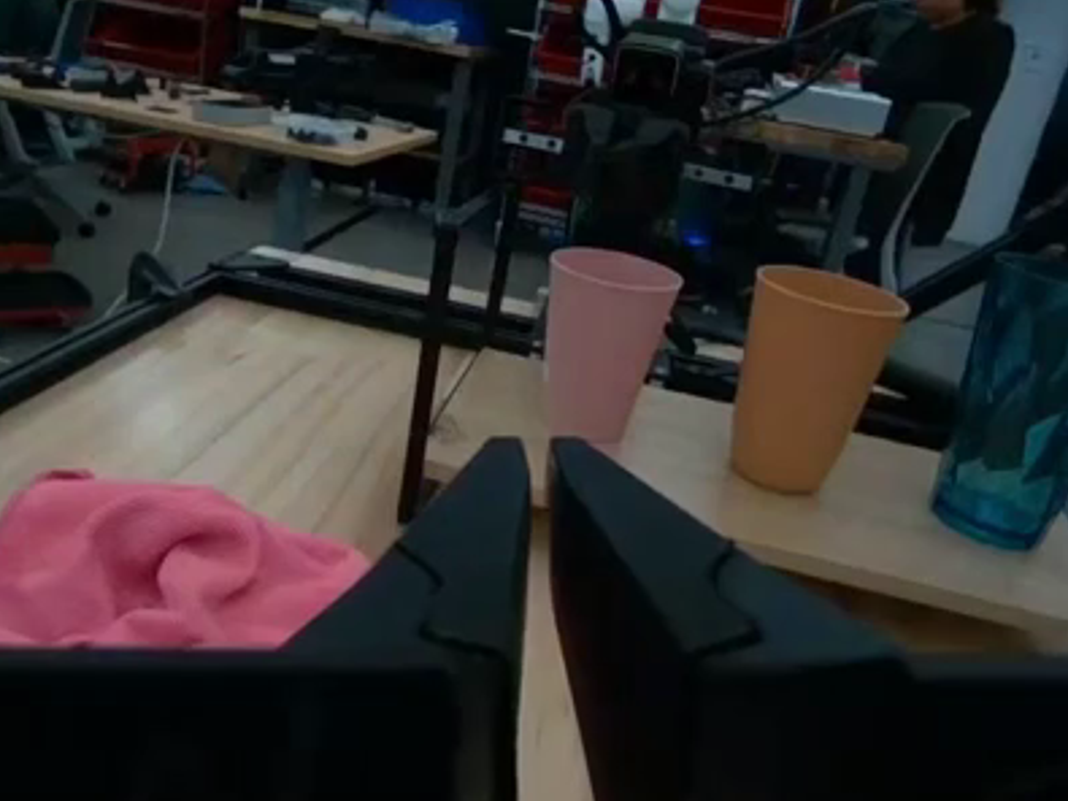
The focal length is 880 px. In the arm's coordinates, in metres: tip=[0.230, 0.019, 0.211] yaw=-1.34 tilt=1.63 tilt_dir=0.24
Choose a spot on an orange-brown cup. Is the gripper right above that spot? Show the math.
Orange-brown cup: at (826, 323)
Where the gripper would land: below the image
Offset right in the image ≈ 0.195 m
Offset up in the image ≈ 0.363 m
Image right, in the arm's axes = (cos(yaw), sin(yaw)) = (cos(-1.34), sin(-1.34)) = (0.229, -0.973)
Image up, in the arm's axes = (-sin(yaw), cos(yaw)) = (0.973, 0.229)
Move = offset right × image right + offset up × image up = 0.195 × (0.229, -0.973) + 0.363 × (0.973, 0.229) = (0.398, -0.107) m
Target = tip + move = (0.230, 0.019) + (0.398, -0.107) = (0.628, -0.088) m
Distance to move = √(0.398² + (-0.107)²) = 0.412 m
Lined up (within 0.02 m)? 0.412 ≥ 0.02, so no
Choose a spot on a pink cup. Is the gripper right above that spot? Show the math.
Pink cup: at (615, 290)
Where the gripper would land: below the image
Offset right in the image ≈ 0.084 m
Offset up in the image ≈ 0.394 m
Image right, in the arm's axes = (cos(yaw), sin(yaw)) = (cos(-1.34), sin(-1.34)) = (0.229, -0.973)
Image up, in the arm's axes = (-sin(yaw), cos(yaw)) = (0.973, 0.229)
Move = offset right × image right + offset up × image up = 0.084 × (0.229, -0.973) + 0.394 × (0.973, 0.229) = (0.403, 0.008) m
Target = tip + move = (0.230, 0.019) + (0.403, 0.008) = (0.633, 0.027) m
Distance to move = √(0.403² + 0.008²) = 0.403 m
Lined up (within 0.02 m)? 0.403 ≥ 0.02, so no
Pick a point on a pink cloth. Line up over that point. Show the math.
Pink cloth: at (117, 561)
Where the gripper would land: below the image
Offset right in the image ≈ -0.141 m
Offset up in the image ≈ 0.254 m
Image right, in the arm's axes = (cos(yaw), sin(yaw)) = (cos(-1.34), sin(-1.34)) = (0.229, -0.973)
Image up, in the arm's axes = (-sin(yaw), cos(yaw)) = (0.973, 0.229)
Move = offset right × image right + offset up × image up = -0.141 × (0.229, -0.973) + 0.254 × (0.973, 0.229) = (0.215, 0.195) m
Target = tip + move = (0.230, 0.019) + (0.215, 0.195) = (0.445, 0.214) m
Distance to move = √(0.215² + 0.195²) = 0.290 m
Lined up to begin with (within 0.02 m)? 0.290 ≥ 0.02, so no
